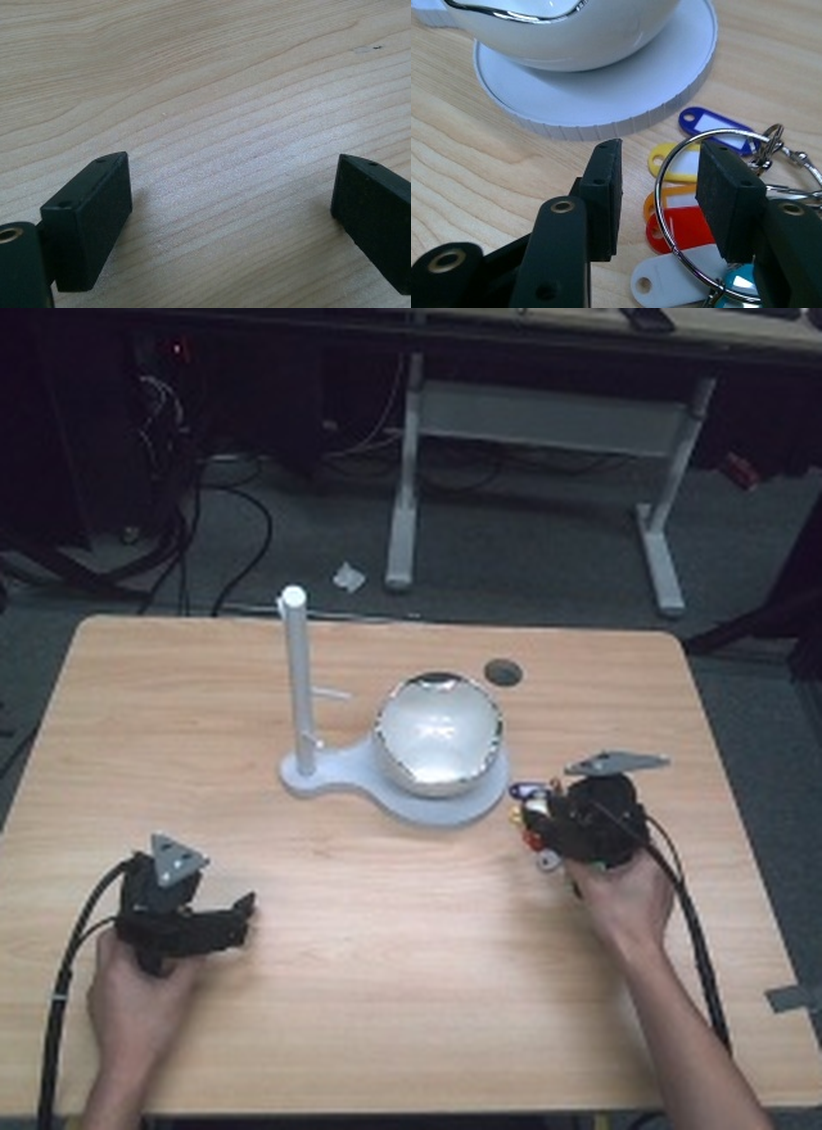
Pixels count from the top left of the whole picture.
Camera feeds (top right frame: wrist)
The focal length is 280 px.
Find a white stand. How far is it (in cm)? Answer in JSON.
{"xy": [623, 96], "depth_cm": 16.3}
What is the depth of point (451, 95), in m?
0.192
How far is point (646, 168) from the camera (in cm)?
15.6
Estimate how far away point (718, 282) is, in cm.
11.4
